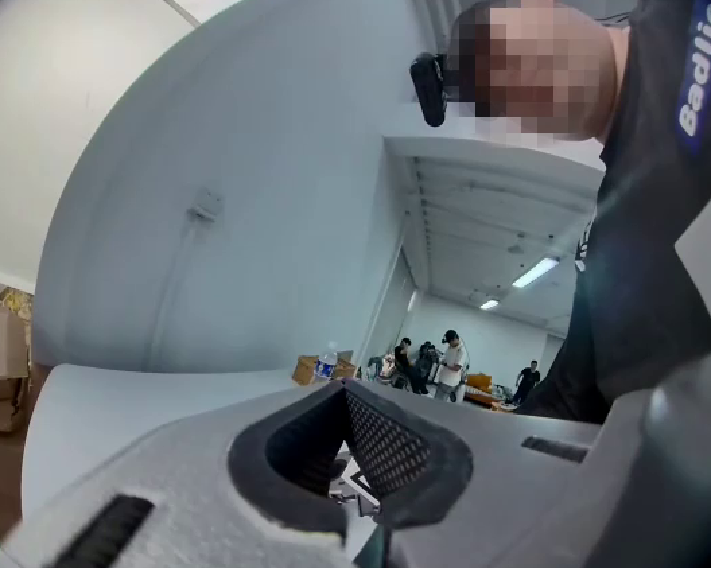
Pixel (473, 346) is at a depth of 477.9 centimetres.
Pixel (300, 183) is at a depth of 80.5 centimetres.
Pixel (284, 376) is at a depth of 76.1 centimetres.
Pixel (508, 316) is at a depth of 469.3 centimetres.
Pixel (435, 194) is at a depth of 219.0 centimetres.
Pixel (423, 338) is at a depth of 501.0 centimetres.
